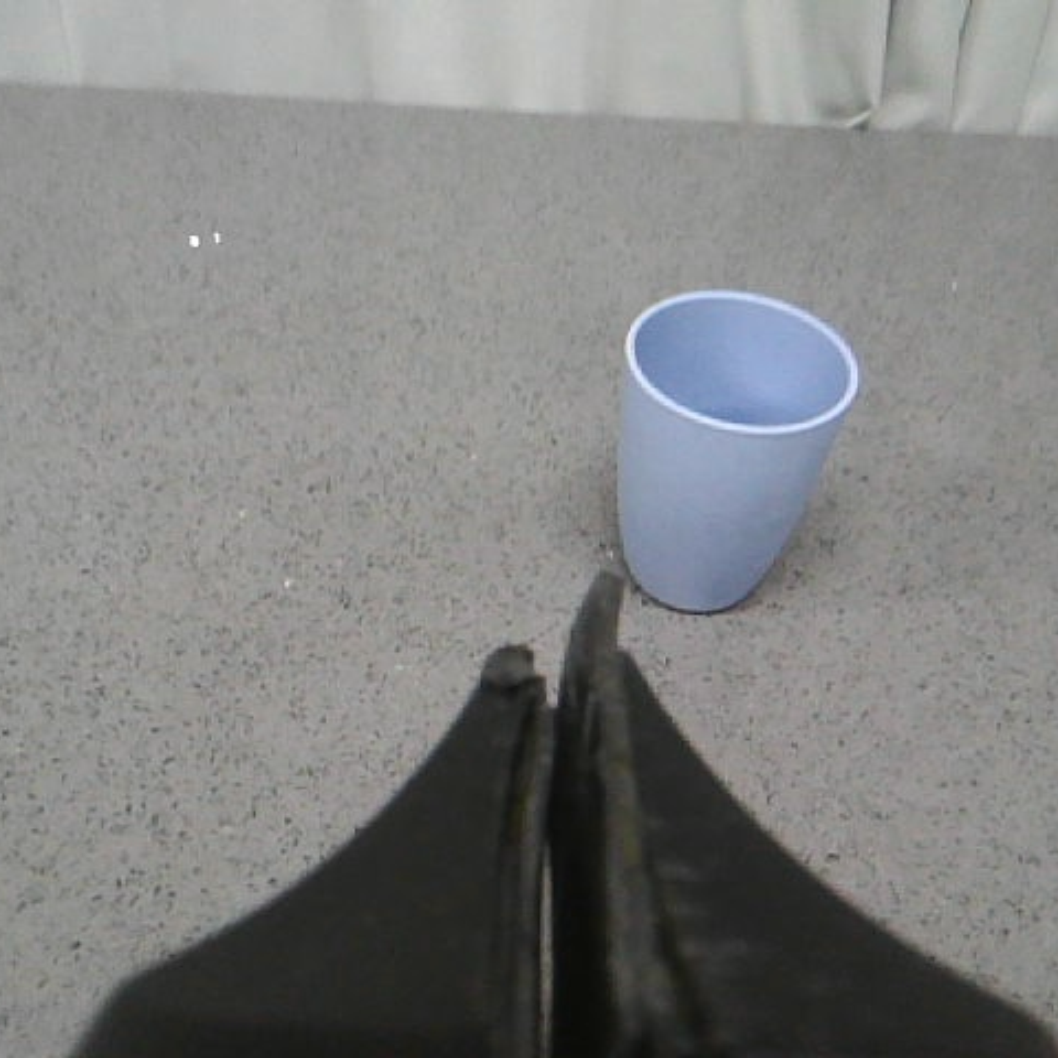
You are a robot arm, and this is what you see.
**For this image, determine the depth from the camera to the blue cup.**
16.2 inches

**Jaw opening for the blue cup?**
2.8 inches

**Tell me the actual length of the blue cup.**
4.7 inches

